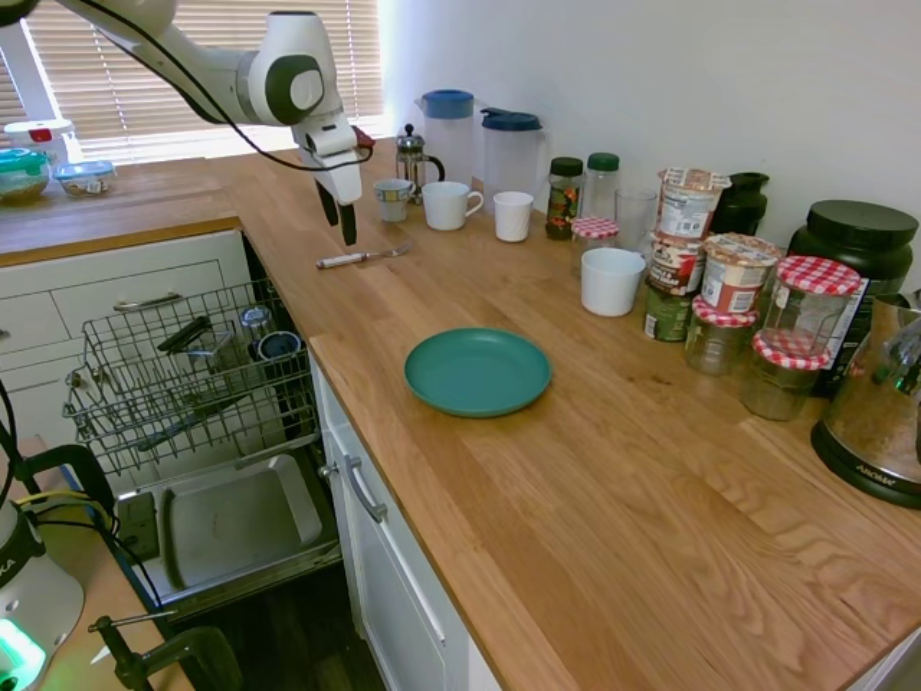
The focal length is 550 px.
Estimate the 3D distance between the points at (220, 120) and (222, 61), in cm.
7.9
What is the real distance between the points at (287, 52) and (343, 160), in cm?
15.8
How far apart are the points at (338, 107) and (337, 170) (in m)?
0.104
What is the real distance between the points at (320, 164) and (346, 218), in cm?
9.2
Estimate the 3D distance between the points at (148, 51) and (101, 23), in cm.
12.1
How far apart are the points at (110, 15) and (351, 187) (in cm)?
37.7
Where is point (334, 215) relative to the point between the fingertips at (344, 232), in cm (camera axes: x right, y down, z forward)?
-2.2, -3.5, 1.6
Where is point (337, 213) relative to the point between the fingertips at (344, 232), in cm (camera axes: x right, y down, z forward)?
-1.7, -3.8, 1.7
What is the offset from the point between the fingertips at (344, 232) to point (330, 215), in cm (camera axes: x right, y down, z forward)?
-2.9, -3.4, 1.2
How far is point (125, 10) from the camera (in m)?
0.524
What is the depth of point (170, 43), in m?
0.684
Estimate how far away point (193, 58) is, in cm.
72.8
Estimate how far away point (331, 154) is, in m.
0.833
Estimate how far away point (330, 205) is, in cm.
100.4
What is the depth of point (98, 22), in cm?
53.5
